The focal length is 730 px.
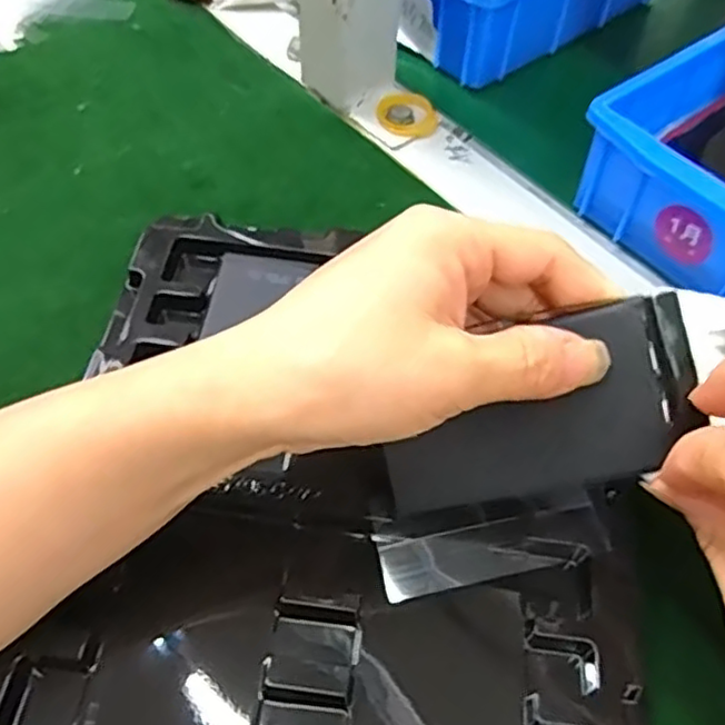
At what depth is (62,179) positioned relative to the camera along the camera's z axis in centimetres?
38.0

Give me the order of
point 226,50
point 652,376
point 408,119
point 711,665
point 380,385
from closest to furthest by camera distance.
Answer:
point 380,385, point 652,376, point 711,665, point 408,119, point 226,50

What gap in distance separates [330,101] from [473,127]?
0.11m

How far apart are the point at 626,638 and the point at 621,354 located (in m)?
0.10

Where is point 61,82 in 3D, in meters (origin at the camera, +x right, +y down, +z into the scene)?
(-0.179, -0.166, 0.431)

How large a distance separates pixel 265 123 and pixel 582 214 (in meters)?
0.18

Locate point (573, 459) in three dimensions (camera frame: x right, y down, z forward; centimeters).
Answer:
(6.9, 3.2, 23.6)

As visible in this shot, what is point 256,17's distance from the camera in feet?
1.55

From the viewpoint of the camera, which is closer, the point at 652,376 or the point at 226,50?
the point at 652,376

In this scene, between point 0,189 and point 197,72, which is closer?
point 0,189

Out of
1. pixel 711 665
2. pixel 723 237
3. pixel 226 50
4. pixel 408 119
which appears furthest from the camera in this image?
pixel 226 50

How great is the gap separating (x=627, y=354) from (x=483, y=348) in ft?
0.17

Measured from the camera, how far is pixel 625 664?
245 millimetres

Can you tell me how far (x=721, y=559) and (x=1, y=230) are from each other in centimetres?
33.7

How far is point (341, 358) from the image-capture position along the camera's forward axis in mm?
199

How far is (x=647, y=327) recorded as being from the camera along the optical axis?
22.3cm

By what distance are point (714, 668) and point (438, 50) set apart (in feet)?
1.17

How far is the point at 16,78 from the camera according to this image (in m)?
0.43

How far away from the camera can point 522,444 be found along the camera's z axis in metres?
0.24

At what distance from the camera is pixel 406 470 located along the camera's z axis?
0.826 ft

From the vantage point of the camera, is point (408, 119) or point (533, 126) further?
point (533, 126)

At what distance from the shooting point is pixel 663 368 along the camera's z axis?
0.22 m

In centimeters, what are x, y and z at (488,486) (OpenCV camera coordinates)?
(4.3, 4.2, 24.5)
